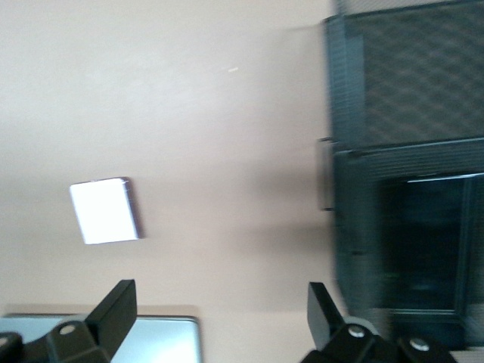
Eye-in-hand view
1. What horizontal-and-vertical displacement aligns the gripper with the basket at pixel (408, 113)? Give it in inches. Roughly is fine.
About 8 inches to the right and 5 inches up.
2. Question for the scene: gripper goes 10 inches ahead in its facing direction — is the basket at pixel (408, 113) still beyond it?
No
